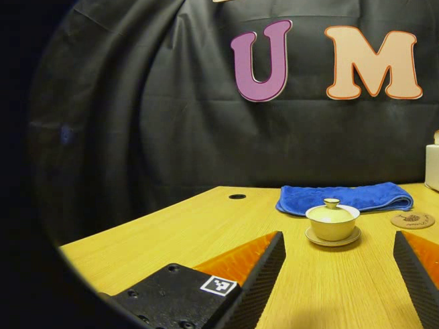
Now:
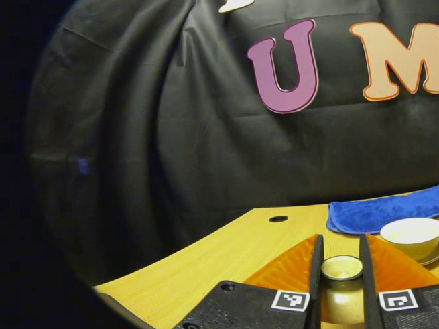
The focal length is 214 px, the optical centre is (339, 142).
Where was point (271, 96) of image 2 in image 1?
[245, 85]
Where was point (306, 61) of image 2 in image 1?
[279, 57]
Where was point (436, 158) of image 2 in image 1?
[388, 158]
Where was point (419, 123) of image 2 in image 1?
[376, 124]
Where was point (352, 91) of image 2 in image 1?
[318, 88]
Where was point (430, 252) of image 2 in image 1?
[345, 235]
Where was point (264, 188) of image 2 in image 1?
[229, 168]
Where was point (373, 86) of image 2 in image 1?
[337, 85]
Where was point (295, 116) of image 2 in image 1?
[264, 105]
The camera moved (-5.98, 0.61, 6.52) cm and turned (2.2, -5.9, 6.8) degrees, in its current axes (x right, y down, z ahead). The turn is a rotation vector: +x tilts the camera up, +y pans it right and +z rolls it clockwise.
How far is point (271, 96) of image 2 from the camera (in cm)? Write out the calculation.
Same point in image 1: (245, 85)
Lens distortion: too large to triangulate
Depth ~ 64.6 cm
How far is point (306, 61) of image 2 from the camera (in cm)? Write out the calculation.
Same point in image 1: (279, 57)
Lens distortion: too large to triangulate
Depth ~ 55.8 cm
